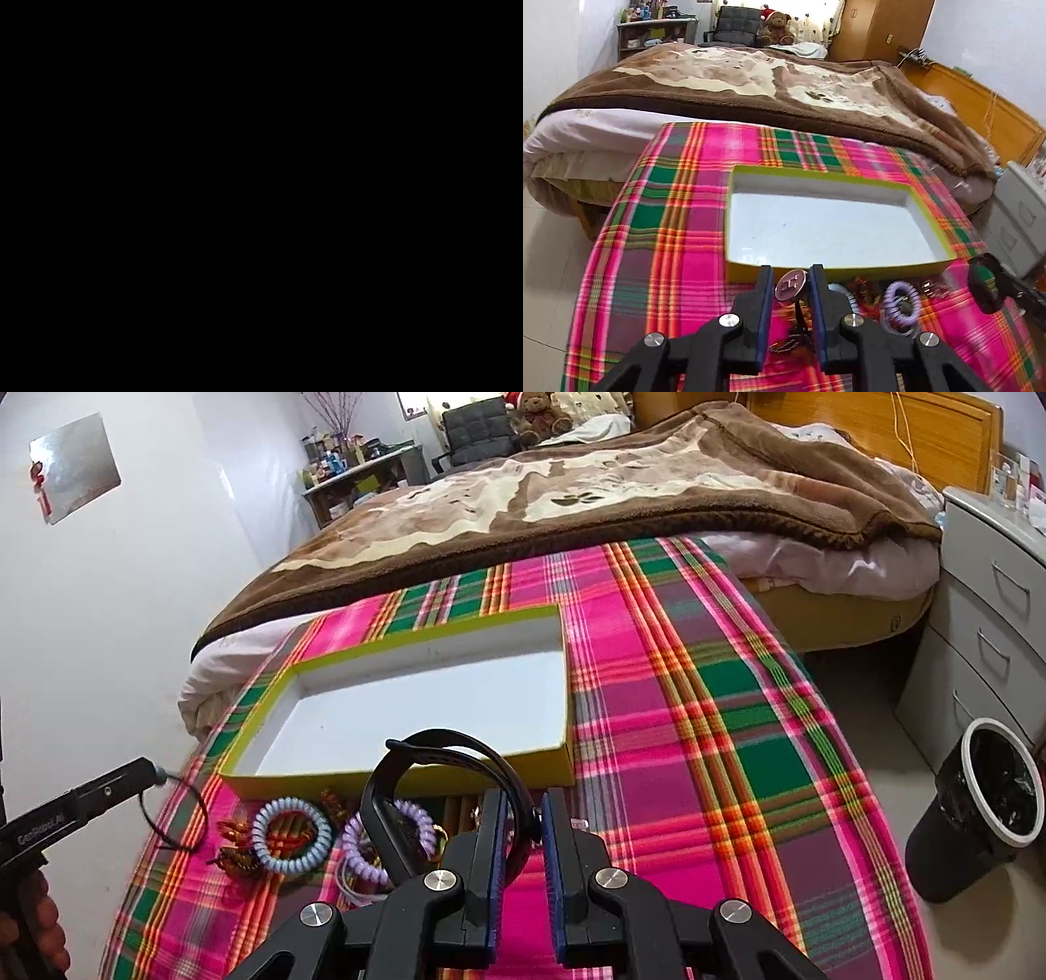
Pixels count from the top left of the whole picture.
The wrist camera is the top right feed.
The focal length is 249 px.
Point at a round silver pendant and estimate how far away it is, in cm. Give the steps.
Position in the image: (791, 283)
Edges: (777, 300), (804, 270)
Apparent size = √((804 − 777)² + (300 − 270)²) = 40 px
Real size ≈ 2.0 cm
Distance = focal length × real size / apparent size = 249 × 2.0 / 40 = 12.4 cm
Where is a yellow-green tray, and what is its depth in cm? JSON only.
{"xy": [834, 271], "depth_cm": 22.2}
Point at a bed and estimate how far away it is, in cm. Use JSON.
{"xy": [778, 91], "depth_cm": 83.8}
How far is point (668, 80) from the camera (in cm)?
68.1
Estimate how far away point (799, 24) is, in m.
2.100
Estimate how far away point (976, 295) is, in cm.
17.3
